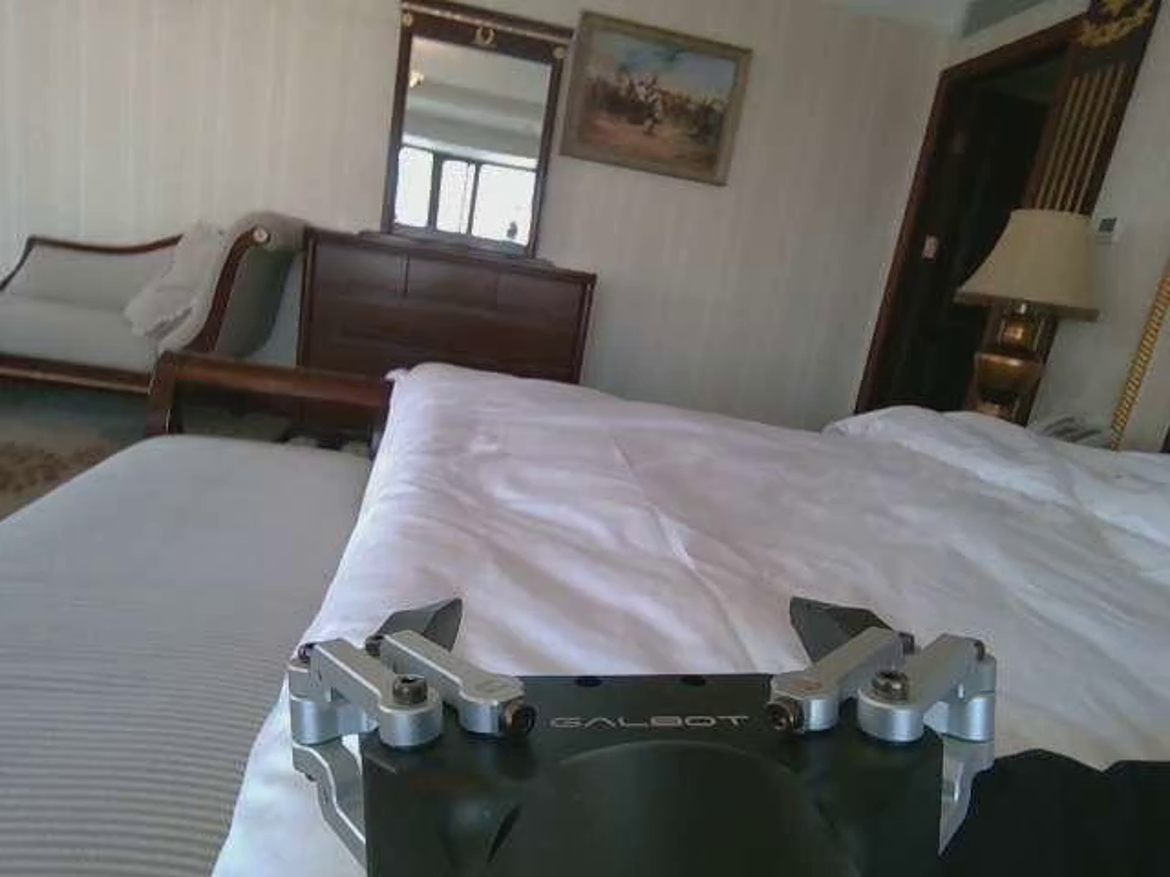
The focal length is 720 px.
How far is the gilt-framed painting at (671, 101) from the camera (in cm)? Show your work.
True size: about 79.6 cm
Edges: (570, 82), (738, 115)
Apparent size = sqrt((738 - 570)^2 + (115 - 82)^2) = 171 px
Distance from the camera = focal length * true size / apparent size = 720 * 79.6 / 171 = 335.2 cm
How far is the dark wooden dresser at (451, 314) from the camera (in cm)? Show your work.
True size: about 113.3 cm
Edges: (302, 296), (585, 331)
Apparent size = sqrt((585 - 302)^2 + (331 - 296)^2) = 285 px
Distance from the camera = focal length * true size / apparent size = 720 * 113.3 / 285 = 286.2 cm
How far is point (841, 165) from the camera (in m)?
3.481
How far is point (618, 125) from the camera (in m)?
3.269
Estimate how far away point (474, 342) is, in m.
2.958
